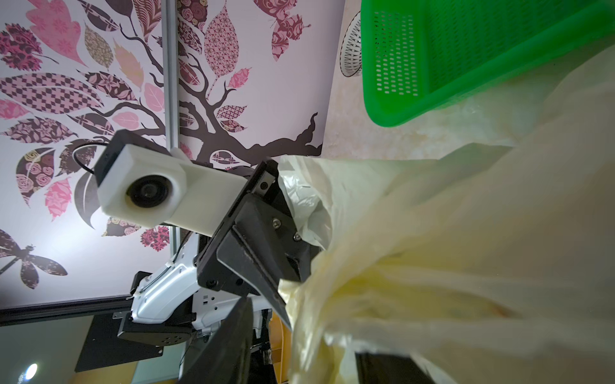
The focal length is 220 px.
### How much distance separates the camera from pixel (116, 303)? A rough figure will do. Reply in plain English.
Its depth is about 711 mm.

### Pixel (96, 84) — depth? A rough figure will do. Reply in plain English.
Approximately 534 mm.

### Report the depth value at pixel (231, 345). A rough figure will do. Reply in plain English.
67 mm.

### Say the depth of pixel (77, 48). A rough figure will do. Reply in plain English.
Roughly 505 mm.

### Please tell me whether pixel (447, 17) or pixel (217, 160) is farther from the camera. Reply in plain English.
pixel (217, 160)

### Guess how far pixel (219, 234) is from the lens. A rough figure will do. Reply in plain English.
It's about 149 mm away.

